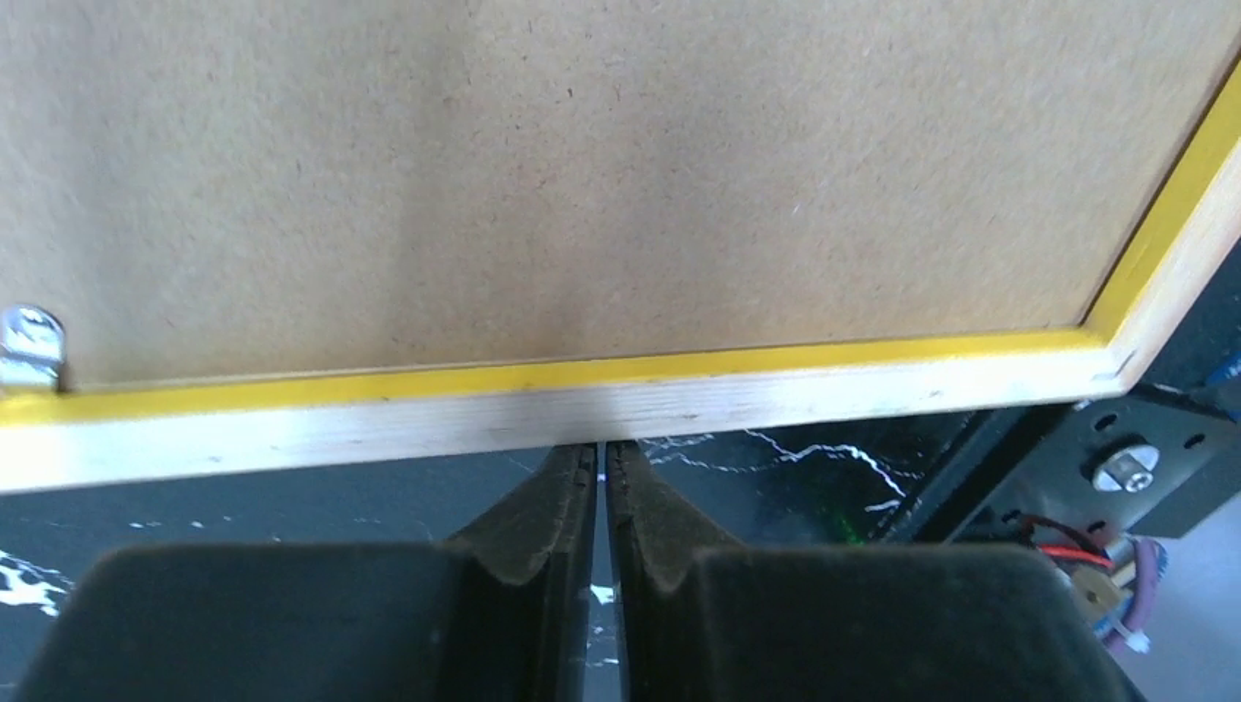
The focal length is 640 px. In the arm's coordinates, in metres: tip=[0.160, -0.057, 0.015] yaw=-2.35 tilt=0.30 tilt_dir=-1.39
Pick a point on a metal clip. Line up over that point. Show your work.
Metal clip: pixel (32, 335)
Spot straight below the gripper: (598, 432)
Gap right in the image ~ -0.102 m
Gap up in the image ~ 0.040 m
Image right, in the arm's axes = (cos(yaw), sin(yaw)) = (cos(-2.35), sin(-2.35)) = (-0.703, -0.711)
Image up, in the arm's axes = (-sin(yaw), cos(yaw)) = (0.711, -0.703)
Move = gap right * image right + gap up * image up = -0.102 * (-0.703, -0.711) + 0.040 * (0.711, -0.703) = (0.100, 0.044) m
Goal = tip + move = (0.160, -0.057) + (0.100, 0.044) = (0.260, -0.013) m
Length of the move = sqrt(0.100**2 + 0.044**2) = 0.109 m
Already lined up (within 0.02 m)? 0.109 >= 0.02, so no
